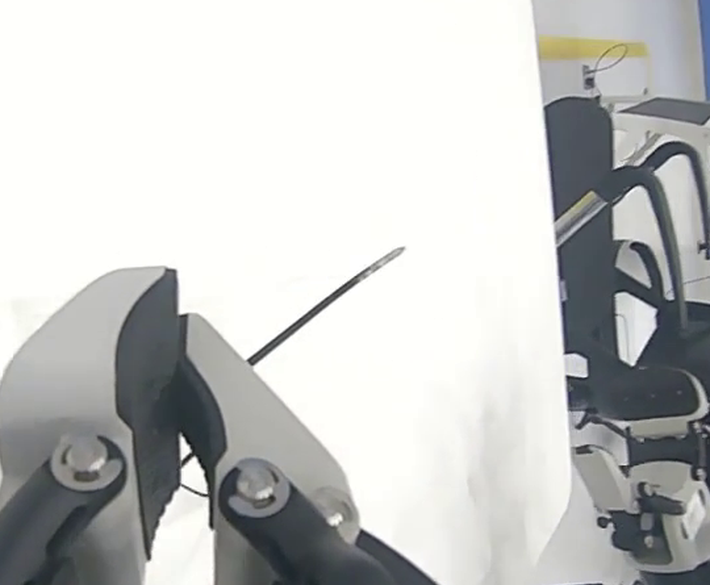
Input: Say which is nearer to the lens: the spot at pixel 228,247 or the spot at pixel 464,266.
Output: When the spot at pixel 228,247 and the spot at pixel 464,266 are compared by distance to the camera, the closer is the spot at pixel 228,247.
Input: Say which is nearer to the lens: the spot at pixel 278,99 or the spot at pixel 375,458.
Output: When the spot at pixel 278,99 and the spot at pixel 375,458 are compared by distance to the camera, the closer is the spot at pixel 278,99.
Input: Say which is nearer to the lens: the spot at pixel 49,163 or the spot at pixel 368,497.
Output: When the spot at pixel 49,163 and the spot at pixel 368,497 are compared by distance to the camera, the closer is the spot at pixel 49,163.
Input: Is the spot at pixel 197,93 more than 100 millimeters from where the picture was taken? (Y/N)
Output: Y
